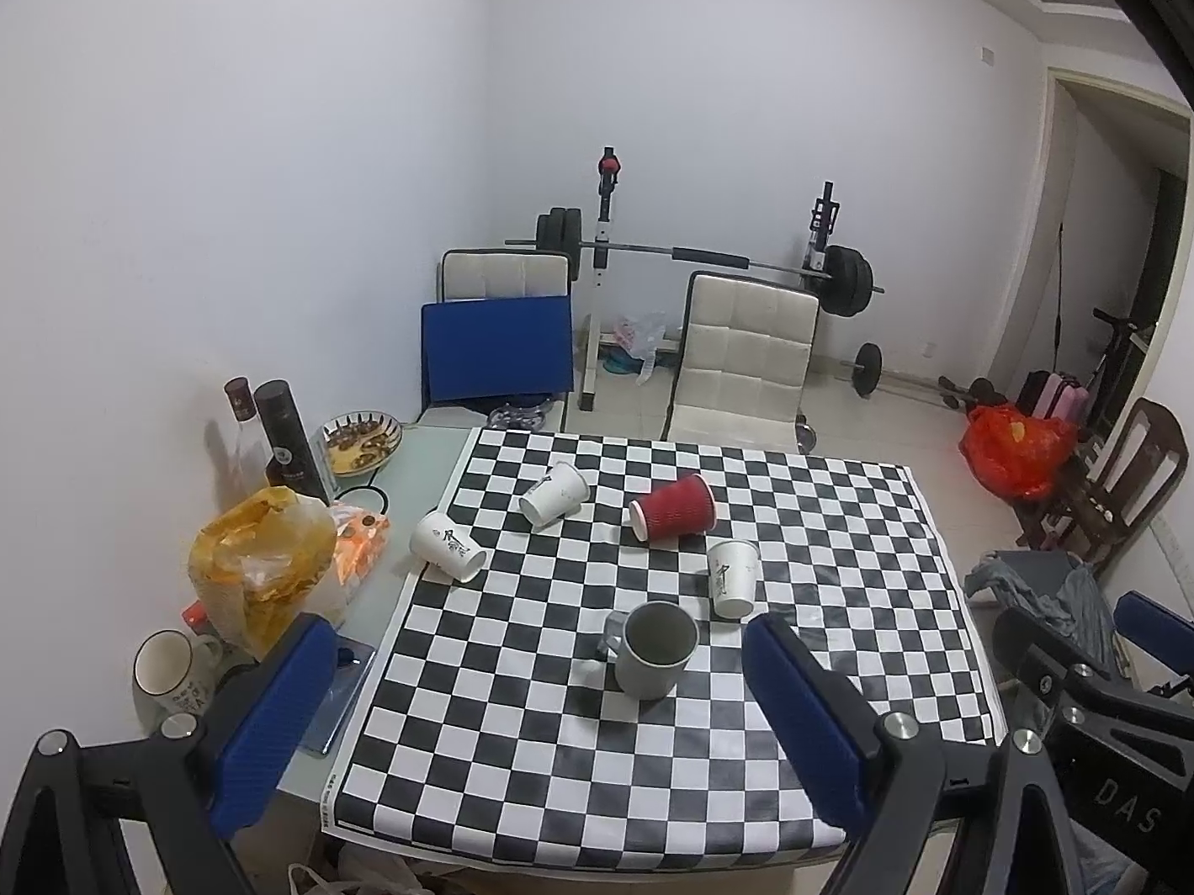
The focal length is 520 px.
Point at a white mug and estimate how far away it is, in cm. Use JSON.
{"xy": [169, 667], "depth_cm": 49.3}
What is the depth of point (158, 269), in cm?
47.2
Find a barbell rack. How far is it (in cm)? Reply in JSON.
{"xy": [702, 255], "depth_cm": 201.7}
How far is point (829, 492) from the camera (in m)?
0.827
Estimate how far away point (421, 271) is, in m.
1.393
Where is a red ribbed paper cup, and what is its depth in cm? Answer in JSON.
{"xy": [672, 507], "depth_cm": 71.6}
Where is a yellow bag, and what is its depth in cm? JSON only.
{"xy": [262, 562], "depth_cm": 42.9}
